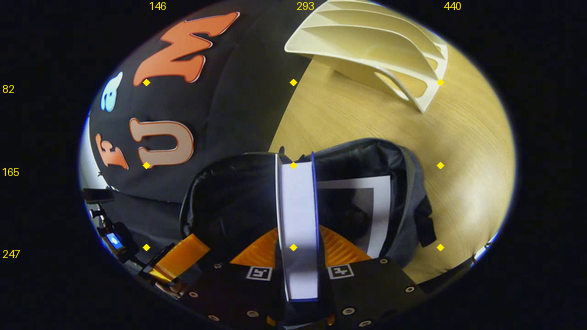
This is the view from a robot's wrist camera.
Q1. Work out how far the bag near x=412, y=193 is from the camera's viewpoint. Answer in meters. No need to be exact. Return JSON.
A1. {"answer_m": 0.15}

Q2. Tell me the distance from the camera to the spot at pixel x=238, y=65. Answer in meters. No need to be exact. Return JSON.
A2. {"answer_m": 0.35}

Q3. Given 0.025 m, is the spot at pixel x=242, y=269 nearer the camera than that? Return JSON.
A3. {"answer": false}

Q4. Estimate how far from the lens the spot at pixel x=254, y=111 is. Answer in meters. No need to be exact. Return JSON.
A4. {"answer_m": 0.54}

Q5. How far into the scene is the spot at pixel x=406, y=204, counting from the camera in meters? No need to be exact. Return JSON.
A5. {"answer_m": 0.15}

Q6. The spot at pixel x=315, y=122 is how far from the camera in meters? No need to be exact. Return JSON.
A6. {"answer_m": 0.41}

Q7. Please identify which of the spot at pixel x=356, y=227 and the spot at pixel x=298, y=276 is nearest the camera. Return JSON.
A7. {"answer": "spot at pixel x=298, y=276"}

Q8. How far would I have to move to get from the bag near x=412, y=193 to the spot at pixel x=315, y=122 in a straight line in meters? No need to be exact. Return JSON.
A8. {"answer_m": 0.34}

